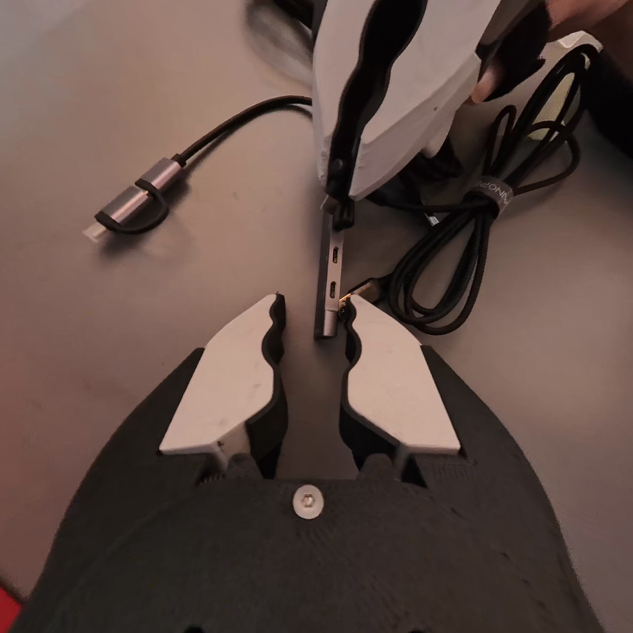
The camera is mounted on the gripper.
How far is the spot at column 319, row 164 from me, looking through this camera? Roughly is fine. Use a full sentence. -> The z-distance from the camera to the spot at column 319, row 164 is 5 in.
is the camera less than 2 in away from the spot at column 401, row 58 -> No
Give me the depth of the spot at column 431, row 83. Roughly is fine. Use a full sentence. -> From the lens, the spot at column 431, row 83 is about 3 in away.
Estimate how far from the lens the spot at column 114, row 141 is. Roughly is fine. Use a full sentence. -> In this image, the depth of the spot at column 114, row 141 is roughly 6 in.
